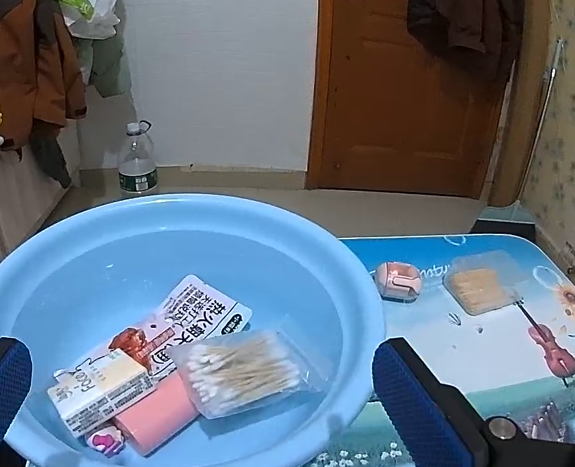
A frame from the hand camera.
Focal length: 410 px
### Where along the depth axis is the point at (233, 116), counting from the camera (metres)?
about 1.51 m

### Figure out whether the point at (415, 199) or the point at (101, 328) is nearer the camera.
the point at (101, 328)

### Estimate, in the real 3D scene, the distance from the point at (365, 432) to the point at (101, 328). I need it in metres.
about 0.21 m

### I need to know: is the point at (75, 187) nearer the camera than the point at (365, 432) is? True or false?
false

